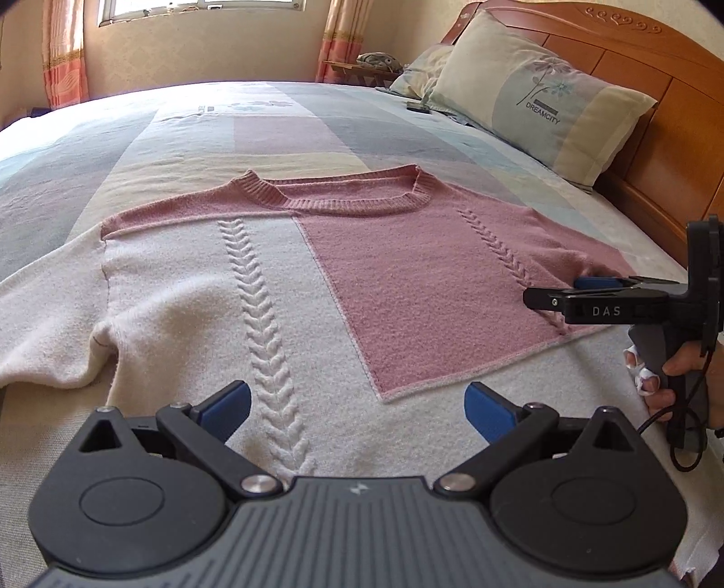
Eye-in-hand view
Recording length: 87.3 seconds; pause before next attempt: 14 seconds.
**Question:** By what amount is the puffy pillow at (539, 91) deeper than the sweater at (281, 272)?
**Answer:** 417 mm

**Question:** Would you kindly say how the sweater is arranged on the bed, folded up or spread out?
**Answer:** Spread out

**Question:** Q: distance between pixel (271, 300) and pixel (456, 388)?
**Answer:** 129 mm

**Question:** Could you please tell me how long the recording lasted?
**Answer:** The recording lasted 87.3 seconds.

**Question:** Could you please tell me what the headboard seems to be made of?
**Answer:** The headboard seems to be made of wood.

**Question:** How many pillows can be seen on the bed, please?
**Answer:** There are two pillows on the bed.

